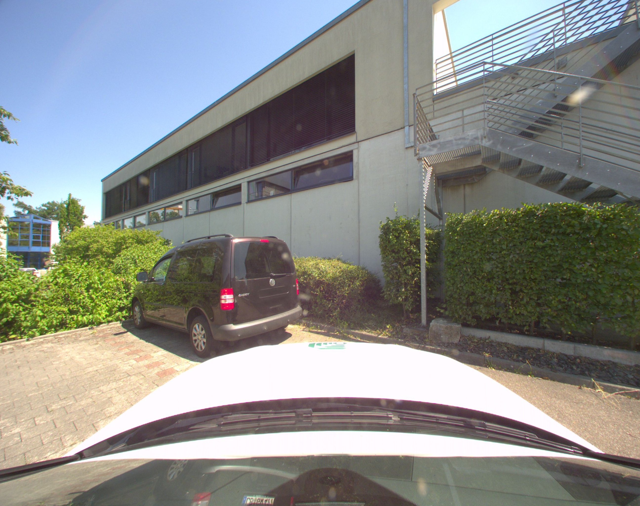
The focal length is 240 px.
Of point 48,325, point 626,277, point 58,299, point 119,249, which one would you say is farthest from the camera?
point 119,249

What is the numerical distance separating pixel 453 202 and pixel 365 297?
3.27 meters

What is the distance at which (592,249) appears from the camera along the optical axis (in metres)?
3.03

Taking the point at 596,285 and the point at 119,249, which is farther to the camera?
the point at 119,249

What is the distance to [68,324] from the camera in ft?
17.7

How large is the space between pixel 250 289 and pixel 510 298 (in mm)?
3938

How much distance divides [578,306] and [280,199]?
8.59m

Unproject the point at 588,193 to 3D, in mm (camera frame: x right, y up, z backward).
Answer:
(3984, 864, -3615)

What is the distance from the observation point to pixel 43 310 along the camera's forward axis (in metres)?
4.82

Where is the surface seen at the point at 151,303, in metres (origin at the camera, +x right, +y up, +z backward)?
(-3.40, -1.00, -4.73)

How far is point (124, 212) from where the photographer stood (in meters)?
20.3

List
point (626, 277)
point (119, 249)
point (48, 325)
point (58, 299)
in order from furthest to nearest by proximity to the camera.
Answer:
point (119, 249) → point (58, 299) → point (48, 325) → point (626, 277)

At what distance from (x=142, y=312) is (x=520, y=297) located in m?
7.04

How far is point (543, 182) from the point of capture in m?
4.10

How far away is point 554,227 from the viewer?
3237 millimetres

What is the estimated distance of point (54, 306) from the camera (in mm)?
4963

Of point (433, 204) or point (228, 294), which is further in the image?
point (433, 204)

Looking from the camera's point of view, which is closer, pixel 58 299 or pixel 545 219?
pixel 545 219

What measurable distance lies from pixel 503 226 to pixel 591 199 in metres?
1.64

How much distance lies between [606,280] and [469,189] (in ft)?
11.1

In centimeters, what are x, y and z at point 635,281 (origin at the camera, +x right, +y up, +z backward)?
(377, -36, -290)

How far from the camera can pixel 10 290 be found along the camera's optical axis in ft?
14.5

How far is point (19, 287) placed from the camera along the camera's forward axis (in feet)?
15.0
